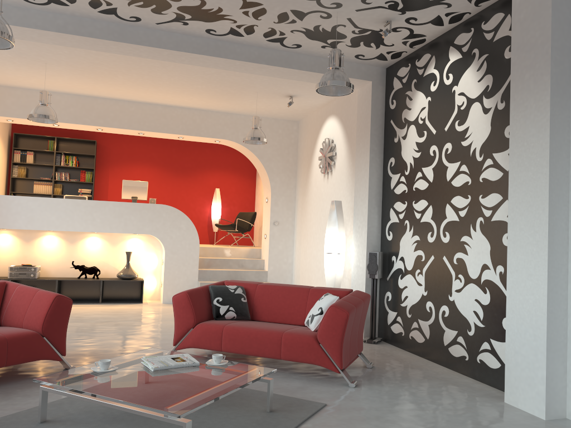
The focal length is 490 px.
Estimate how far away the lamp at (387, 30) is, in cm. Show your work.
Edge pixels: (391, 20), (384, 38)
Physical span ≈ 19.7 cm
Span in pixels = sqrt((391 - 384)^2 + (38 - 20)^2) = 19 px
Depth = focal length * physical span / span in pixels = 490 * 19.7 / 19 = 508.1 cm
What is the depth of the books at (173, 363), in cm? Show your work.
Edge pixels: (143, 364), (197, 360)
Physical span ≈ 39.4 cm
Span in pixels = sqrt((197 - 143)^2 + (364 - 360)^2) = 54 px
Depth = focal length * physical span / span in pixels = 490 * 39.4 / 54 = 357.5 cm
